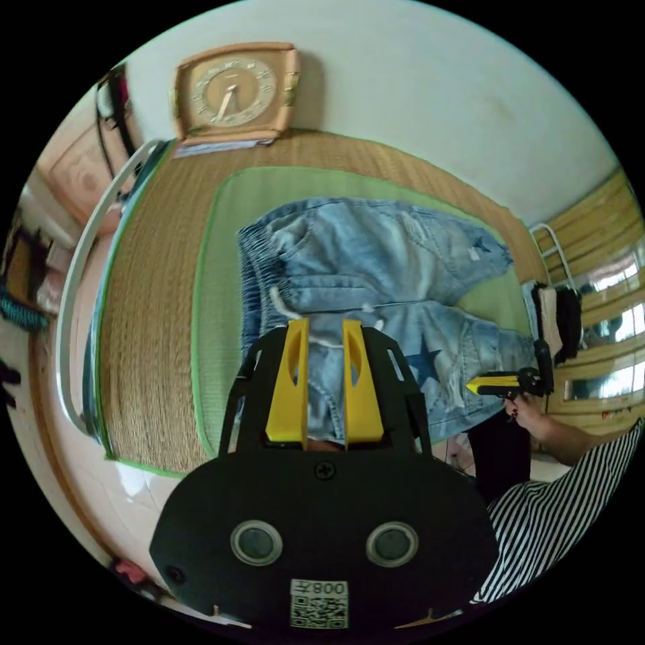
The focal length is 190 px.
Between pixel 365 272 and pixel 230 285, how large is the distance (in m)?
0.279

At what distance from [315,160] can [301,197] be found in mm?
201

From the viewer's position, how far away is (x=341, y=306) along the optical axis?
35.7 centimetres

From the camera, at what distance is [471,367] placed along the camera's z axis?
1.346 feet

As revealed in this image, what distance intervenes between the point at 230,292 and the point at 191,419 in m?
0.257

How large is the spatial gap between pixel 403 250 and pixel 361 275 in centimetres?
15.0

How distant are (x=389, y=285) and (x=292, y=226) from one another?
0.792ft

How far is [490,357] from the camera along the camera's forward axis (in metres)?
0.432

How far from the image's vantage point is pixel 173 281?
313mm

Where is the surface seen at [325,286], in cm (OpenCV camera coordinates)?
(-0.1, -8.1, 34.9)

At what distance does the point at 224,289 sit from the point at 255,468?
359 mm

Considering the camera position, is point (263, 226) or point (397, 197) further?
point (397, 197)

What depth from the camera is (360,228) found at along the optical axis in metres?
0.389

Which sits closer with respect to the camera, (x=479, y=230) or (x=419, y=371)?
(x=419, y=371)

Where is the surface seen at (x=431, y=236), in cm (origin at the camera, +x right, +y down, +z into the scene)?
(31.4, -27.8, 47.2)

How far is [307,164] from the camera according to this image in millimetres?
435

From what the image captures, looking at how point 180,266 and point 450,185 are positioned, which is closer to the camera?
point 180,266

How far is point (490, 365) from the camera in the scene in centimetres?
42.8

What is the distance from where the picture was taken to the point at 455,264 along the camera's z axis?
47.9 centimetres

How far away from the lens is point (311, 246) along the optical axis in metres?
0.356

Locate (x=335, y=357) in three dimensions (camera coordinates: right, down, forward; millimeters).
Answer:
(17, 50, 342)
